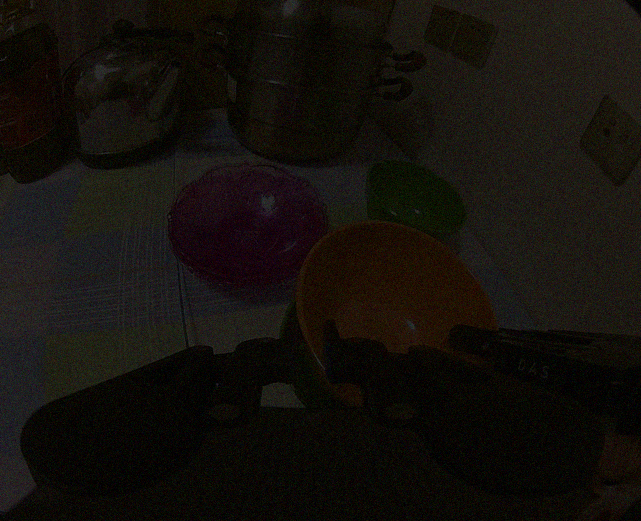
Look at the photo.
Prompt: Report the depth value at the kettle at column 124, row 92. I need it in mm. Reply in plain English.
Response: 350mm from the camera.

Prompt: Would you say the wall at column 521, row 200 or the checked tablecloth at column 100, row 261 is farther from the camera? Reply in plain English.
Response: I think the wall.

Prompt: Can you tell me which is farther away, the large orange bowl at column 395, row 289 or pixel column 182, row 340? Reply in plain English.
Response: Pixel column 182, row 340 is further.

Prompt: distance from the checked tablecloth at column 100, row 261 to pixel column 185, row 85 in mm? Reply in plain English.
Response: About 420mm, straight-line.

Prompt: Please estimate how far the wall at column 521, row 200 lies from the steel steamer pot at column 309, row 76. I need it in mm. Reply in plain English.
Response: ~372mm

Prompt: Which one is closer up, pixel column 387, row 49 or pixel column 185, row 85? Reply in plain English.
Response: Pixel column 387, row 49.

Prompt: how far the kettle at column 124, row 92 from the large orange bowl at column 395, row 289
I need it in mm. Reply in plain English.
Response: Around 471mm, point to point.

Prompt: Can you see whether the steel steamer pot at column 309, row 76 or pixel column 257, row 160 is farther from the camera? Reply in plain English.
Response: Pixel column 257, row 160.

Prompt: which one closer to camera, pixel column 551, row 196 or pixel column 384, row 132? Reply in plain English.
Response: Pixel column 551, row 196 is closer.

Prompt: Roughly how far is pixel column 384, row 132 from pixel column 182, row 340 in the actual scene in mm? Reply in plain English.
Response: My estimate is 631mm.

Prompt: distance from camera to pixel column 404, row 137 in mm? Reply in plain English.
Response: It's 613mm away.

